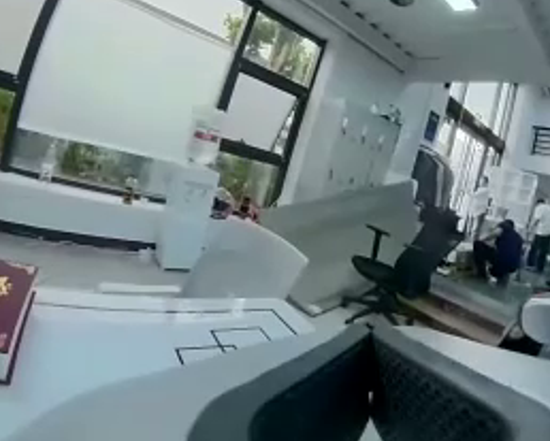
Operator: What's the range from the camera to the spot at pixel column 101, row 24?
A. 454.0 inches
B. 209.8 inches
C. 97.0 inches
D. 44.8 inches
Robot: C.
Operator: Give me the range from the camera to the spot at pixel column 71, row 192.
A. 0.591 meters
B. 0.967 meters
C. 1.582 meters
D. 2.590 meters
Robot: D.
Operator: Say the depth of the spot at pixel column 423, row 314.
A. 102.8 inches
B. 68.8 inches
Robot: A.
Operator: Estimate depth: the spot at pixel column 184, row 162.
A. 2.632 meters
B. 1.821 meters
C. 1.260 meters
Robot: A.
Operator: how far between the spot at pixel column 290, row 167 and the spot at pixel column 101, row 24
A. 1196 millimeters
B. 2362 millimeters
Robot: B.
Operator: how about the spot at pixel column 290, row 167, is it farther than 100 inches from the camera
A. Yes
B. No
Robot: A.
